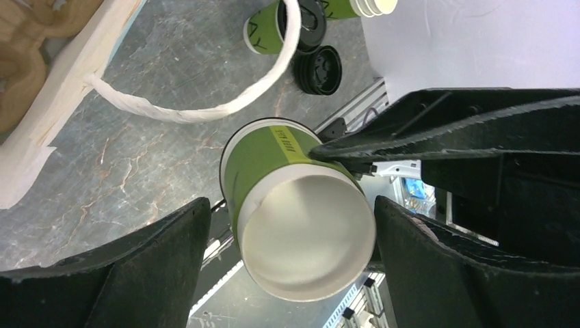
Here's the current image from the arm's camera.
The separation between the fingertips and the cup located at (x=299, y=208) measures 2 cm.
